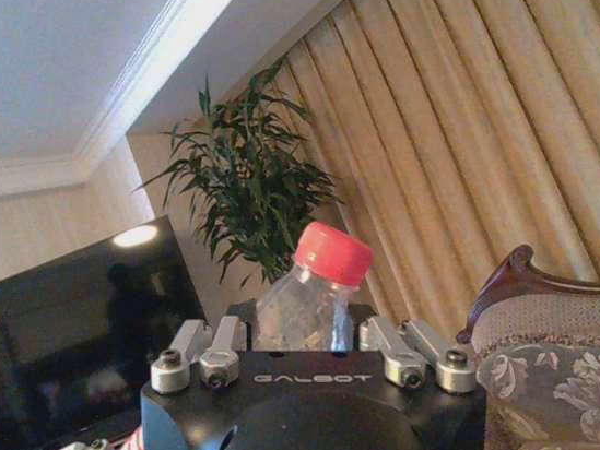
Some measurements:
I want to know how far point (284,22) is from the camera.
Approximately 219.3 cm.
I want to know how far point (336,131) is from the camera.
Approximately 254.4 cm.
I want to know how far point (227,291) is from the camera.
Approximately 283.9 cm.
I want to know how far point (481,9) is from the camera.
Approximately 189.7 cm.
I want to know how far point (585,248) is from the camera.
Approximately 184.7 cm.
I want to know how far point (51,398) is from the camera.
Approximately 212.9 cm.
